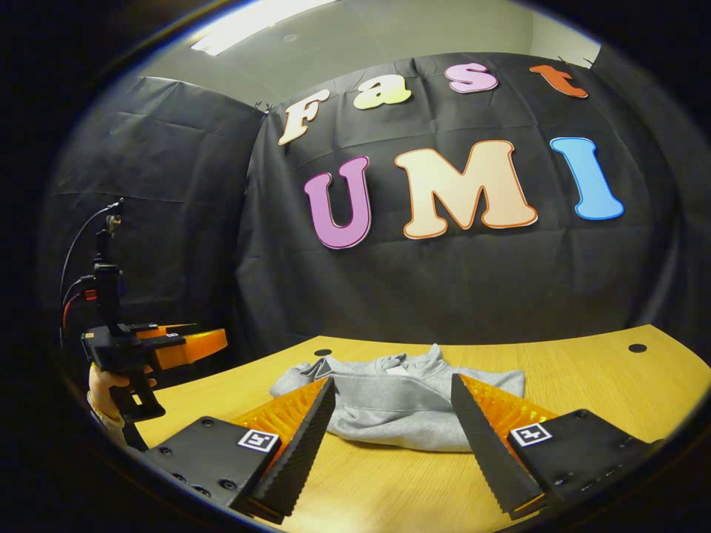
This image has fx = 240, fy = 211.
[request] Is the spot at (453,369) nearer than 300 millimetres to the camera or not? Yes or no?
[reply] No
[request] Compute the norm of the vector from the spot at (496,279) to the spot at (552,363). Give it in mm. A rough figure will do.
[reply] 292 millimetres
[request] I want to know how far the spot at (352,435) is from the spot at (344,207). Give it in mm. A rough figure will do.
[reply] 719 millimetres
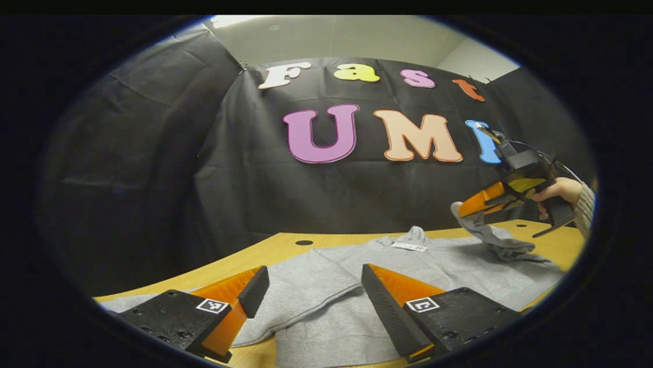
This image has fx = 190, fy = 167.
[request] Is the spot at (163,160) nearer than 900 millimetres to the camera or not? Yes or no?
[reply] Yes
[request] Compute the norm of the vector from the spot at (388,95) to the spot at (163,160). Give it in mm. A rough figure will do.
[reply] 912 millimetres
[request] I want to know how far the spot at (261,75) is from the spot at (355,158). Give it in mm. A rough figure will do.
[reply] 656 millimetres
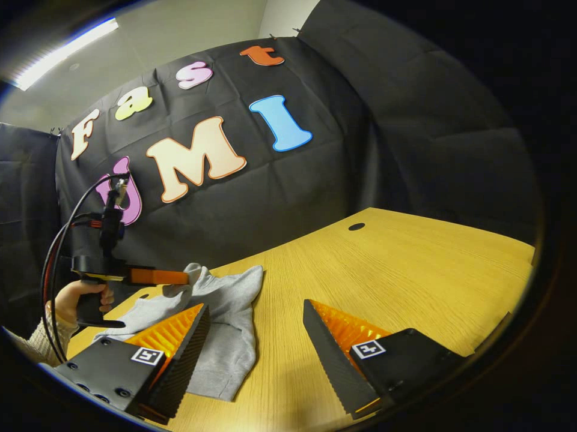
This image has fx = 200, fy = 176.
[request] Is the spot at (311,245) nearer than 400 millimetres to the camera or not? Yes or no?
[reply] No
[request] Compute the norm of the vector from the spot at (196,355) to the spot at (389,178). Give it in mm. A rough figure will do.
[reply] 981 millimetres
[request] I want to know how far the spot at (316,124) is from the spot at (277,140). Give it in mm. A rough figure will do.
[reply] 202 millimetres
